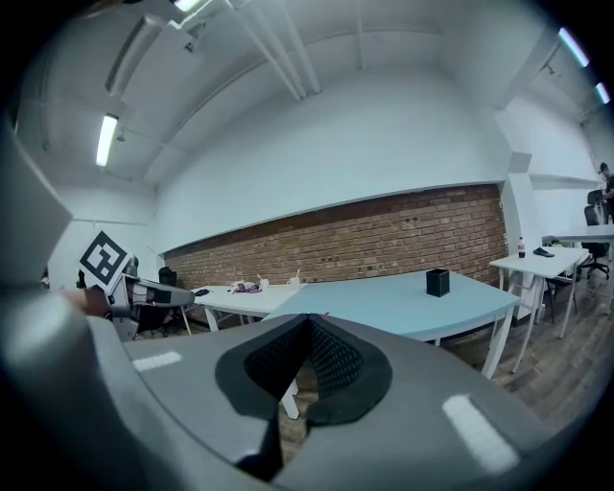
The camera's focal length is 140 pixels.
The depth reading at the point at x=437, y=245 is 94.3 cm.
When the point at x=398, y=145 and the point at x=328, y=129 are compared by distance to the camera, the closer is the point at x=398, y=145.
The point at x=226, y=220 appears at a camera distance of 149.6 cm.
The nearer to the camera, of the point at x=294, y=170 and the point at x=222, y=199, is the point at x=294, y=170.
